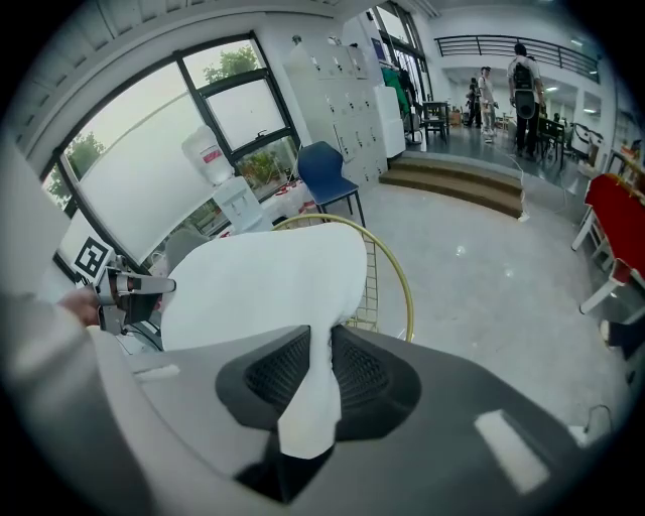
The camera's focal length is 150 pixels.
1. What is the distance between the camera and the spot at pixel <373, 225>?
1.42 m.
2. i need the depth for the spot at pixel <377, 145>
1.68 m.
3. How far does the spot at pixel <373, 225> sit from the spot at pixel <450, 166>?
1.38 m.
4. I want to know how far the spot at pixel <442, 148> is from the spot at pixel <387, 259>.
2.26 m.
5. Estimate, in the real 3D scene, the distance from the spot at pixel <448, 159> to the spot at pixel <377, 145>.
1.02 m.
6. whats closer to the camera the spot at pixel <387, 259> or the spot at pixel <442, 148>
The spot at pixel <387, 259>.
